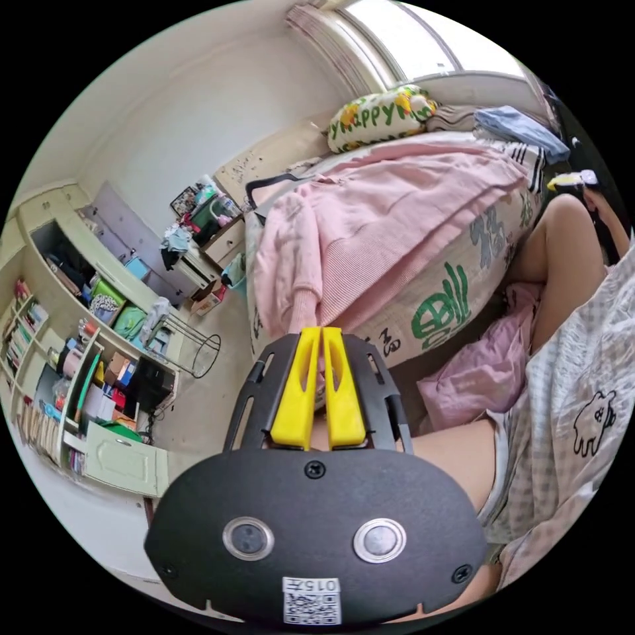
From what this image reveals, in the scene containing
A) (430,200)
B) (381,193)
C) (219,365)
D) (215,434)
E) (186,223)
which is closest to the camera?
(430,200)

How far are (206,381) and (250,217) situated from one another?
1.320 meters

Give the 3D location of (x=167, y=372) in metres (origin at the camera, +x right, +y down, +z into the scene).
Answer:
(-1.525, 0.495, 1.440)

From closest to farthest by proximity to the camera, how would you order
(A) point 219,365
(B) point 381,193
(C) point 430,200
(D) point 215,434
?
(C) point 430,200
(B) point 381,193
(D) point 215,434
(A) point 219,365

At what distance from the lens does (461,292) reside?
0.261 meters

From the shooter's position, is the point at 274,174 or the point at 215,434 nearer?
the point at 215,434

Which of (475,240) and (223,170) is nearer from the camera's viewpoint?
(475,240)

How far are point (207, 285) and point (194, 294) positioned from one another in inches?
29.45

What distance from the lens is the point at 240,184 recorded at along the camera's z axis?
1766 millimetres

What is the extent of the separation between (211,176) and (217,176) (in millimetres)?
92

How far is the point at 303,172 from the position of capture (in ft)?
5.098

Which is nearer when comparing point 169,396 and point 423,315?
point 423,315

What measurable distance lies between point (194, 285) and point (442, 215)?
119.26 inches

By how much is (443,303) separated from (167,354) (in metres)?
2.351

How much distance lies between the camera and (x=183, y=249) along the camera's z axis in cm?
155.1

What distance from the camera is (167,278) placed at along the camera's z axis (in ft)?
6.941

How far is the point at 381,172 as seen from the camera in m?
0.382

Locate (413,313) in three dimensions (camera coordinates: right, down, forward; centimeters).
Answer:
(13.3, -1.3, 24.5)

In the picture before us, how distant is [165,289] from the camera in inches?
84.83

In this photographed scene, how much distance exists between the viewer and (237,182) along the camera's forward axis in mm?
1744

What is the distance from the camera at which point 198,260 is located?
1750 mm

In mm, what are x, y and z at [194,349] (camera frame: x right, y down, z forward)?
(-1267, 268, 1623)

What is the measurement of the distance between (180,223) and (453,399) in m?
2.590
